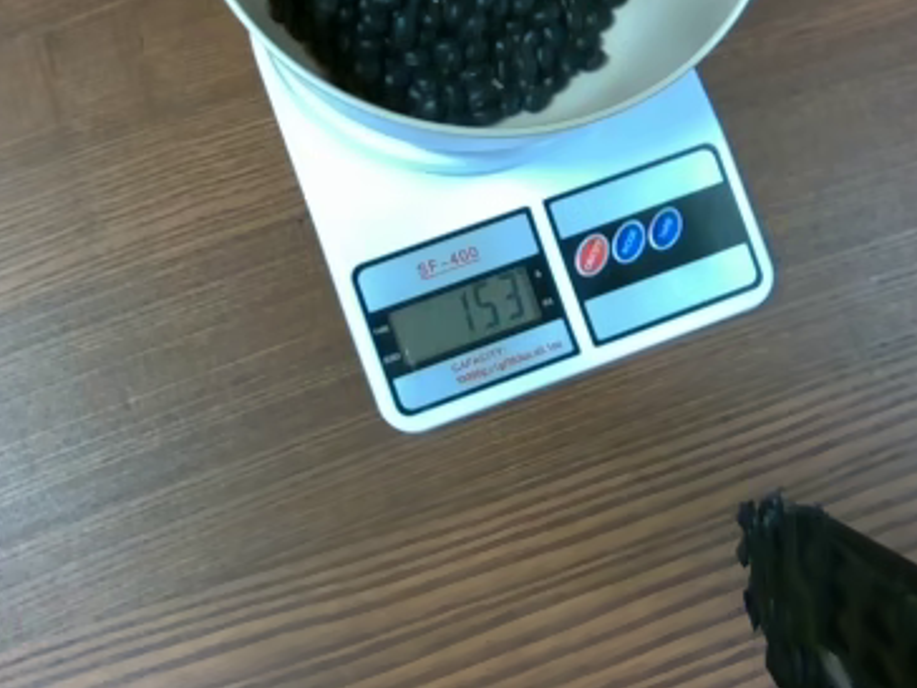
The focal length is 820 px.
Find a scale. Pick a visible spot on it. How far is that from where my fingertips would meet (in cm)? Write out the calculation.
Where the fingertips would meet: pixel (379, 541), depth ≈ 9.5 cm
Scale: pixel (532, 260), depth ≈ 29.1 cm
Ahead = object depth - fingertip depth = 29.1 - 9.5 = 19.6 cm
Right of the fingertips ≈ 5.2 cm
Down from the fingertips ≈ -3.1 cm
Total distance = √(ahead² + right² + down²) = √(19.6² + 5.2² + (-3.1)²) = 20.5 cm
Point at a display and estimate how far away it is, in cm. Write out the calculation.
Position in the image: (439, 326)
Opposite edges: (400, 341), (531, 291)
Apparent span = √((531 - 400)² + (341 - 291)²) = 140 px
Actual span ≈ 5.0 cm
Distance = focal length · actual span / apparent span = 820 · 5.0 / 140 = 29.3 cm
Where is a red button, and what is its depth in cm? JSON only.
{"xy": [595, 248], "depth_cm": 29.3}
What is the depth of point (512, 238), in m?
0.29
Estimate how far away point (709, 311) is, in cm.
29.4
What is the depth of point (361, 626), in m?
0.29
